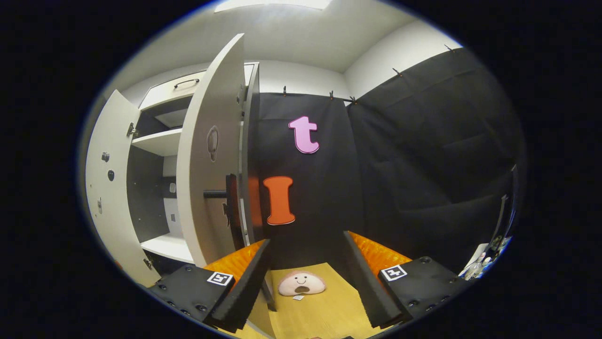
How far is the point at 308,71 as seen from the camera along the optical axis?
1.528m

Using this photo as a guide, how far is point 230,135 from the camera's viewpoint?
0.264m

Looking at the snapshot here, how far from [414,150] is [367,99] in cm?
57.5

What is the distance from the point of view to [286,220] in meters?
0.780

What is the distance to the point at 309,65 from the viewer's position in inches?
63.85

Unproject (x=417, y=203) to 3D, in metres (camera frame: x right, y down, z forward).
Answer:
(0.593, 0.176, 0.585)

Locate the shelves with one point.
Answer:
(160, 141)

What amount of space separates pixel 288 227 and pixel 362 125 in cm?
90.9

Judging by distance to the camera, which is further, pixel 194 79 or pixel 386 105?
pixel 386 105

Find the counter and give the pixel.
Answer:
(324, 310)

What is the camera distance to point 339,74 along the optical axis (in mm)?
1661

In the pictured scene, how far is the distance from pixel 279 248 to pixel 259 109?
0.983m

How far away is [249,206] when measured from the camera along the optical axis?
34.2 cm

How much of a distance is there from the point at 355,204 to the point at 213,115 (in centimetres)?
91.7

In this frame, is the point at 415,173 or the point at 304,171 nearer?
the point at 415,173

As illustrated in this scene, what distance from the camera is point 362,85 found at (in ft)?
4.605

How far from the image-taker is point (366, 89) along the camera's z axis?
136.2cm

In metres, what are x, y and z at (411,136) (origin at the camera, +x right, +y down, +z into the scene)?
(0.587, -0.222, 0.626)

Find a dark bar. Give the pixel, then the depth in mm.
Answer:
[216, 193], 133 mm

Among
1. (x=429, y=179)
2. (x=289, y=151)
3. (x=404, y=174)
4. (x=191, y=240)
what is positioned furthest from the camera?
(x=289, y=151)
